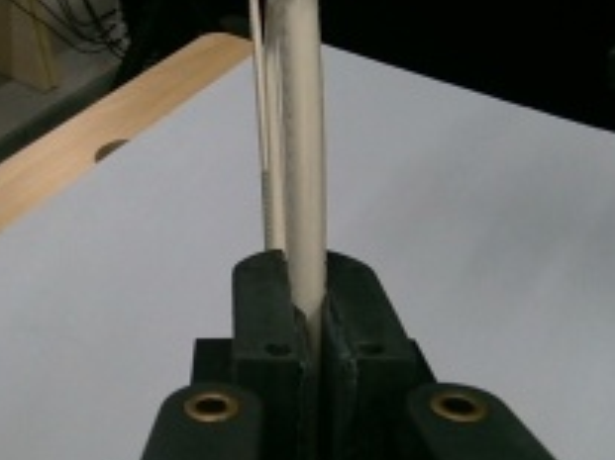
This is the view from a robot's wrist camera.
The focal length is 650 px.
camera depth of the pale bar at (301,90)	8.7 cm.
depth separation point (343,60) to point (57,63)	113.0 cm.
estimated depth of point (372,304)	9.1 cm.
point (34,191) vs point (25,84) nearer	Point (34,191).
point (571,164) observed depth	56.6 cm.
estimated depth of point (170,111)	63.9 cm.
